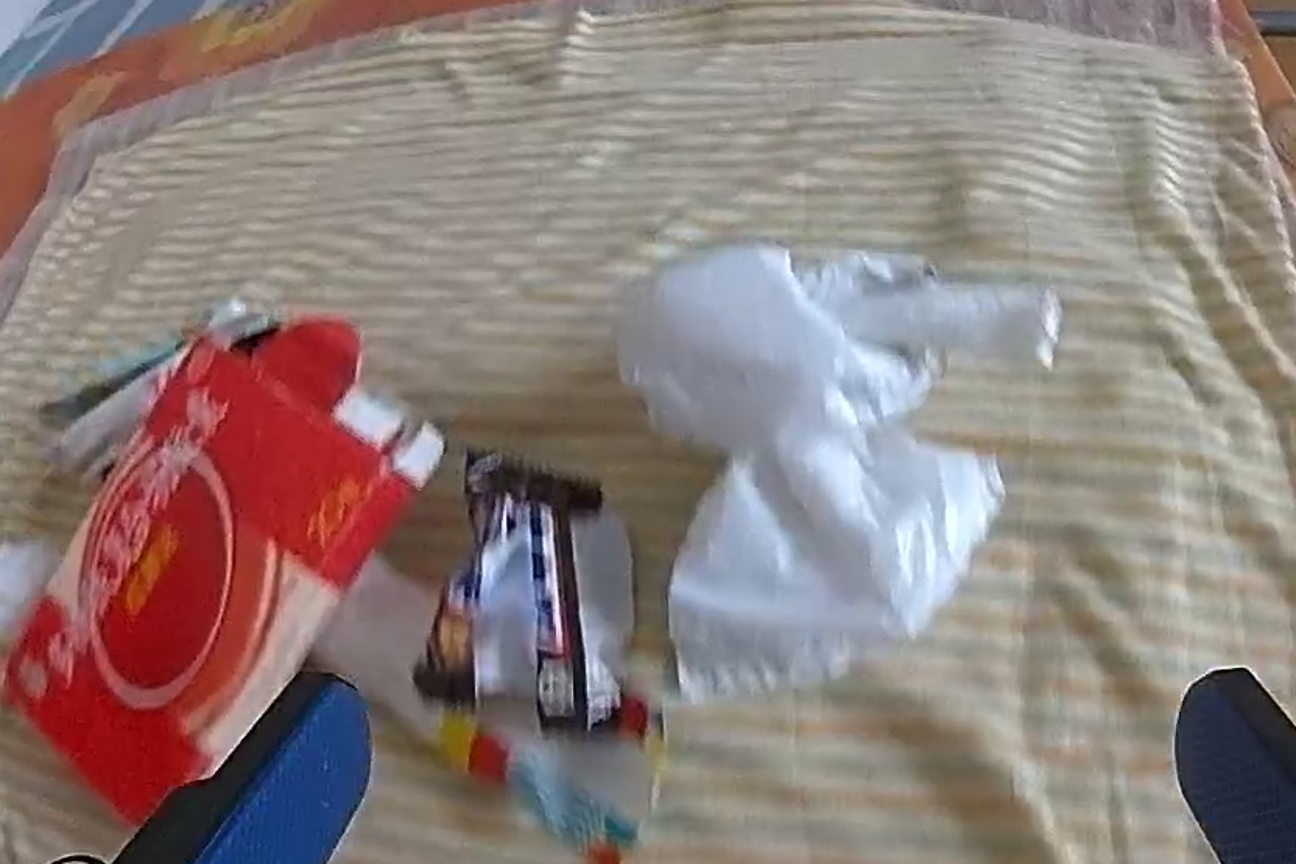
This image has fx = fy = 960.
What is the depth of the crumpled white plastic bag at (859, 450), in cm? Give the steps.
Real span ≈ 10.0 cm
Endpoints: (826, 260), (894, 642)
Span in the image = √((894 - 826)² + (642 - 260)²) = 388 px
Depth = focal length × real span / span in the image = 960 × 10.0 / 388 = 24.7 cm
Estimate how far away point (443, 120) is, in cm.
40.2
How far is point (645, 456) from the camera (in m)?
0.285
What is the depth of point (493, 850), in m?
0.219
